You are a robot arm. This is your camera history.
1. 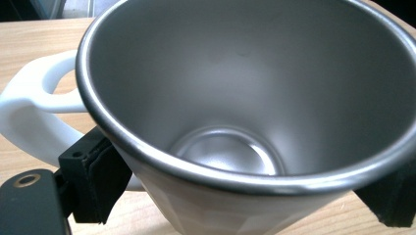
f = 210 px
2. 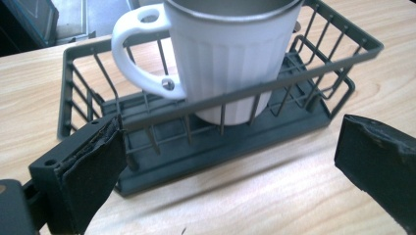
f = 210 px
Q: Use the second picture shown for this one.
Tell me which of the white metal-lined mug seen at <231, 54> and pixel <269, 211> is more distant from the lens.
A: Pixel <269, 211>.
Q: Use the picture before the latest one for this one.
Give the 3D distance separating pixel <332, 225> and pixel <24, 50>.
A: 449mm.
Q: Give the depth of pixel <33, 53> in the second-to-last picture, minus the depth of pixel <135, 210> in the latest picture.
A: 116mm.
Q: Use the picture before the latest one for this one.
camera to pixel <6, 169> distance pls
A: 202mm.
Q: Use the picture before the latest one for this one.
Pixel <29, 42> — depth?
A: 321mm.
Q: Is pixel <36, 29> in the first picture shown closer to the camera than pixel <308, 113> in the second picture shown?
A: No.
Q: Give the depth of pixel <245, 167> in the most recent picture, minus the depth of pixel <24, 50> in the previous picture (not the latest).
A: -97mm.
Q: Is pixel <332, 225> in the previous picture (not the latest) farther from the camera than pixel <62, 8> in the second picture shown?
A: No.
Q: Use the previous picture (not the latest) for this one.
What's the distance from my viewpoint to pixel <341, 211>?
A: 207mm.
